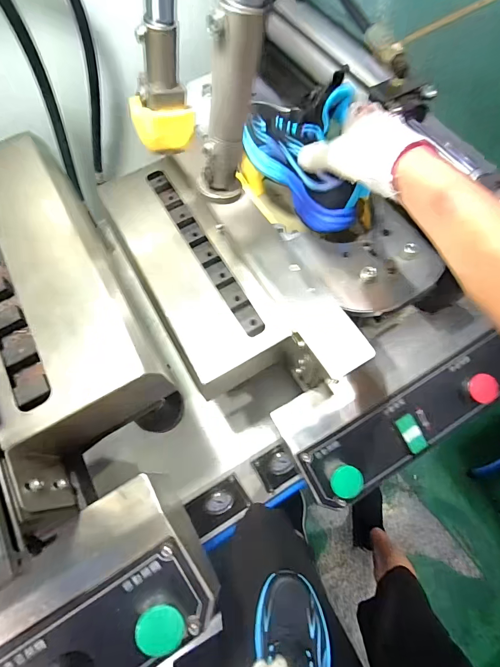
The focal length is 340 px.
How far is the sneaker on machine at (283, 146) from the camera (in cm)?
43.8
